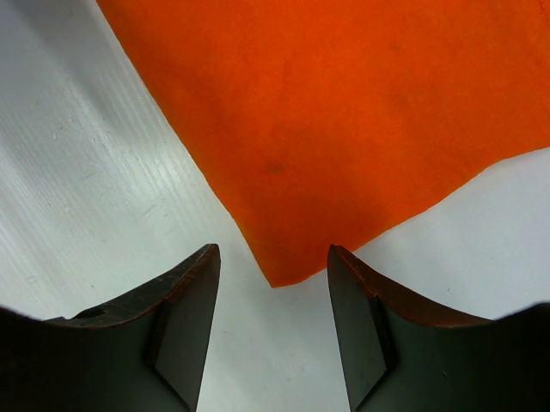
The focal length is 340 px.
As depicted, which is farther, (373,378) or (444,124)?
(444,124)

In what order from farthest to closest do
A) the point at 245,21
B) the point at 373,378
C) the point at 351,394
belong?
the point at 245,21
the point at 351,394
the point at 373,378

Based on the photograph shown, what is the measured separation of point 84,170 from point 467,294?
22.1cm

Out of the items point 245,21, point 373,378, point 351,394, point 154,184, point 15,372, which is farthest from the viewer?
point 154,184

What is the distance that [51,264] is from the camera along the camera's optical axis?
190 millimetres

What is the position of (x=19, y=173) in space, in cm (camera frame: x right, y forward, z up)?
(-13.6, 18.0, 1.7)

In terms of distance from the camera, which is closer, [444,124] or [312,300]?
[444,124]

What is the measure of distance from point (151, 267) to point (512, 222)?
7.79 inches

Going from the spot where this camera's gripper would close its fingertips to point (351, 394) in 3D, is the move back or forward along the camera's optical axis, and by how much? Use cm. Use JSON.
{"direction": "back", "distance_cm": 4.5}

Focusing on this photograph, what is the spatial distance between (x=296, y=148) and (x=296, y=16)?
0.200 ft

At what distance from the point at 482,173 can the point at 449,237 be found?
0.122 ft

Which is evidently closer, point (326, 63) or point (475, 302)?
point (326, 63)

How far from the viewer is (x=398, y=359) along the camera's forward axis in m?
0.063

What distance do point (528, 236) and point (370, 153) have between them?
0.100 meters

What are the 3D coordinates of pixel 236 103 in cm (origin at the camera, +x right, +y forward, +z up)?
(-1.7, 16.4, 4.9)

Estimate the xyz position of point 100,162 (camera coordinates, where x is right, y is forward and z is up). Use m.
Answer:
(-0.091, 0.178, 0.022)

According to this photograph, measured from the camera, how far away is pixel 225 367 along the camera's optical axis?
7.89 inches

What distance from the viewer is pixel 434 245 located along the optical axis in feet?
0.600

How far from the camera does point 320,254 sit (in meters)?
0.183

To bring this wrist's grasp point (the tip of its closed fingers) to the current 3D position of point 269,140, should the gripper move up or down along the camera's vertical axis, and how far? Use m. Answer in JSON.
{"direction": "up", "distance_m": 0.052}

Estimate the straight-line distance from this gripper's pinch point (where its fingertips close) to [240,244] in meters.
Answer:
0.040

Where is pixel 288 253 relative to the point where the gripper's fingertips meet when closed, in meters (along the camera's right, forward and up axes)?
(0.009, 0.034, -0.006)

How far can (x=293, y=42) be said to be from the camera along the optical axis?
0.158 m

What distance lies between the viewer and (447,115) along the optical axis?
164mm

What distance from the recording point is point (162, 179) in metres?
0.179

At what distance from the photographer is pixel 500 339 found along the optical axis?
3.9cm

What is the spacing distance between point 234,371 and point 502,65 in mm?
216
